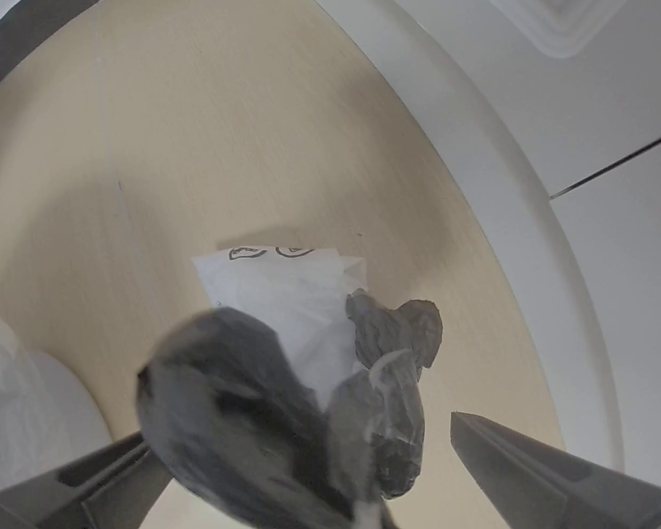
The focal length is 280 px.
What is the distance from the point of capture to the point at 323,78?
0.222m

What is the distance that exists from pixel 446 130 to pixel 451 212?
0.208ft

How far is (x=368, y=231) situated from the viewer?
0.201 metres

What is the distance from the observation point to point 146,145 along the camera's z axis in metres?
0.206

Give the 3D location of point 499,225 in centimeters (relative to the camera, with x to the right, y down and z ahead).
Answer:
(12.6, -3.1, 18.8)

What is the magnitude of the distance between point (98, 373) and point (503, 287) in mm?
343

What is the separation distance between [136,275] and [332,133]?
19.4cm

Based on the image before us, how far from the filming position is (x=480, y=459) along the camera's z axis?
6.7 centimetres

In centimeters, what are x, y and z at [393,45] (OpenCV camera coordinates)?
(5.2, -17.7, 18.7)

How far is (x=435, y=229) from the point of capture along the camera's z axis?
20.4cm

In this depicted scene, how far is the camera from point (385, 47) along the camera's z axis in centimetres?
19.7

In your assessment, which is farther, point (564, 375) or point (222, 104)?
point (222, 104)

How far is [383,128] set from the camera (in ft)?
0.707

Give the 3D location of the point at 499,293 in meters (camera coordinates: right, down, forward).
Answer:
(0.135, 0.021, 0.199)

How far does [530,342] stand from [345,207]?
0.188 m

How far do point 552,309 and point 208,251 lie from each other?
0.837ft

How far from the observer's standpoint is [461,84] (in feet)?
0.491

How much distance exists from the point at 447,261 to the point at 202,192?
7.71 inches

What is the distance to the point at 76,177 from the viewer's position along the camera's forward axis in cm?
19.9

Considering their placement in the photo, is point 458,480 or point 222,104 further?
point 222,104
